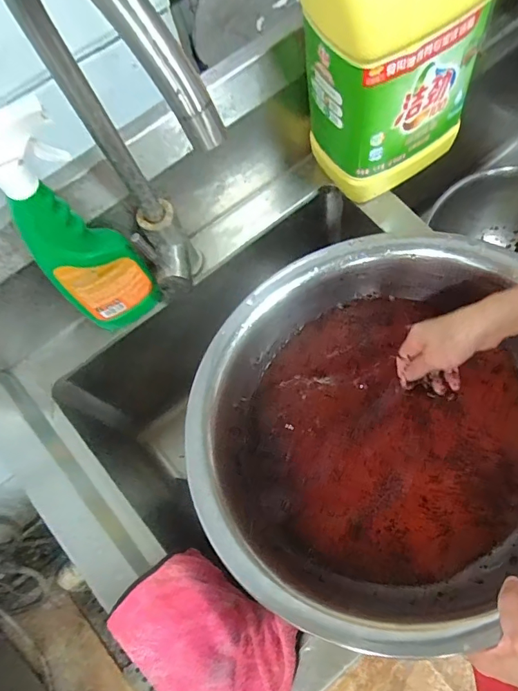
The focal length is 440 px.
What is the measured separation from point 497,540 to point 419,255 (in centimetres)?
32.6

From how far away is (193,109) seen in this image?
0.296 metres

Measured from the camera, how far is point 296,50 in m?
0.629

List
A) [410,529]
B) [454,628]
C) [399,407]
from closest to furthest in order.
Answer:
[454,628]
[410,529]
[399,407]

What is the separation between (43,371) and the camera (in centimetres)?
64.9

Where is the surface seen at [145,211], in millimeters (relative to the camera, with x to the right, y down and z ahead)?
(-121, -142, 582)

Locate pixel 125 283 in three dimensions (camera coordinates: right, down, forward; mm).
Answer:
(-156, -64, 608)

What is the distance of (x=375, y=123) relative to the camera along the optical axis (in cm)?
56.2

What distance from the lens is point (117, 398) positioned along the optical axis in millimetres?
820

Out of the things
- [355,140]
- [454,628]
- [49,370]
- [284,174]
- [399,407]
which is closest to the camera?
[454,628]

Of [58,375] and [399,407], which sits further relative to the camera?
[58,375]

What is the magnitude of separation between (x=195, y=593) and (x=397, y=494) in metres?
0.263

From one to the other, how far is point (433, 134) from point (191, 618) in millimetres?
677

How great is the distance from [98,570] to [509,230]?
92.8 cm

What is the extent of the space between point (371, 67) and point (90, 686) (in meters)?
1.522

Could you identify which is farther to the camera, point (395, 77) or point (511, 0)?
point (511, 0)

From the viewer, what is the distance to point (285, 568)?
40.1 cm

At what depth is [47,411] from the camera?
24.52 inches

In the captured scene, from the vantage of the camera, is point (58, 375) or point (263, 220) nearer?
point (58, 375)

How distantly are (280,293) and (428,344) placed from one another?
0.566ft

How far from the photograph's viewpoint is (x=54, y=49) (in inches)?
16.88

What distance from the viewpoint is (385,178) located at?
25.00 inches

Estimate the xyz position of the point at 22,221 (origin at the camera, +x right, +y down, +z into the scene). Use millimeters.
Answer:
(-217, -106, 501)
